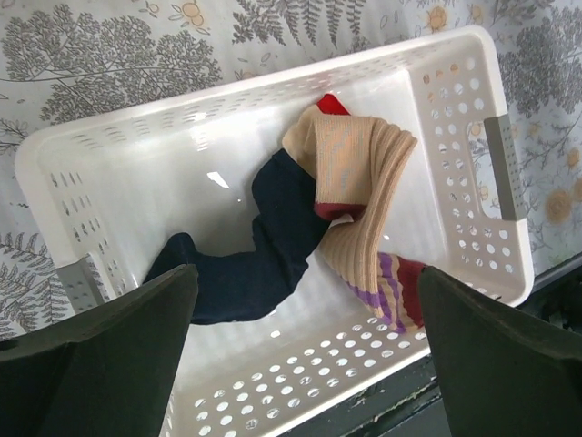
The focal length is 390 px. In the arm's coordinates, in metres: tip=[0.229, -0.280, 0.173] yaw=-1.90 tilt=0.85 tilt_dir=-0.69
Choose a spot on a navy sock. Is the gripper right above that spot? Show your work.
Navy sock: pixel (248, 279)
Going straight down, the gripper lands at: (232, 228)
Error right in the image ≈ 0.001 m
Error up in the image ≈ -0.028 m
Image right, in the arm's axes = (cos(yaw), sin(yaw)) = (cos(-1.90), sin(-1.90)) = (-0.323, -0.946)
Image up, in the arm's axes = (-sin(yaw), cos(yaw)) = (0.946, -0.323)
Move = error right · image right + error up · image up = 0.001 · (-0.323, -0.946) + (-0.028) · (0.946, -0.323) = (-0.027, 0.008) m
Goal = tip + move = (0.229, -0.280) + (-0.027, 0.008) = (0.202, -0.272) m
Distance to move = √((-0.027)² + 0.008²) = 0.028 m
Lined up (within 0.02 m)? 0.028 ≥ 0.02, so no
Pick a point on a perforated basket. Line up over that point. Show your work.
Perforated basket: pixel (136, 173)
Going straight down, the gripper lands at: (232, 228)
Error right in the image ≈ -0.066 m
Error up in the image ≈ 0.042 m
Image right, in the arm's axes = (cos(yaw), sin(yaw)) = (cos(-1.90), sin(-1.90)) = (-0.323, -0.946)
Image up, in the arm's axes = (-sin(yaw), cos(yaw)) = (0.946, -0.323)
Move = error right · image right + error up · image up = -0.066 · (-0.323, -0.946) + 0.042 · (0.946, -0.323) = (0.061, 0.049) m
Goal = tip + move = (0.229, -0.280) + (0.061, 0.049) = (0.290, -0.231) m
Distance to move = √(0.061² + 0.049²) = 0.078 m
Lined up before the move (within 0.02 m)? 0.078 ≥ 0.02, so no
